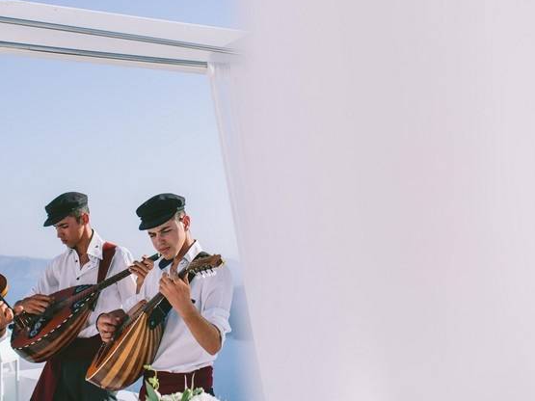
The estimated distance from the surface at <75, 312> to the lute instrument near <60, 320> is 0.2 feet.
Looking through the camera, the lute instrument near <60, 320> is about 14.8 feet away.
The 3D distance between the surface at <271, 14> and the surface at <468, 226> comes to 1.6 feet.
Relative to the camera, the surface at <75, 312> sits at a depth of 14.9 feet.
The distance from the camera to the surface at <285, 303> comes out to 5.9 feet.
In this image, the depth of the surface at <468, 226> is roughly 6.0 feet.
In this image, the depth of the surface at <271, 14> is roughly 5.8 feet.
